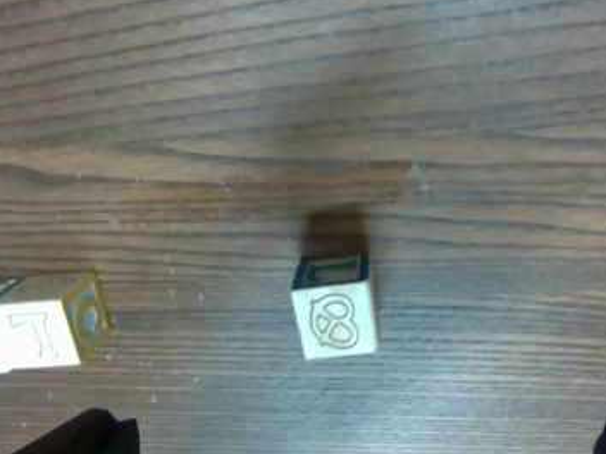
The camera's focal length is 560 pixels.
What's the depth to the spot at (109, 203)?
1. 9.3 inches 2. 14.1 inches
1
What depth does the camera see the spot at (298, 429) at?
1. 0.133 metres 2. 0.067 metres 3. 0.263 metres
3
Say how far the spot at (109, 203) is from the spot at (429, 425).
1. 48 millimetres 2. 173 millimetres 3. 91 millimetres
2
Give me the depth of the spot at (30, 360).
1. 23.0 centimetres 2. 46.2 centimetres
1
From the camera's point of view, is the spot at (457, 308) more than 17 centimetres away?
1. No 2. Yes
2
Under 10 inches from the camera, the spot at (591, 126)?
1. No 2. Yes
2
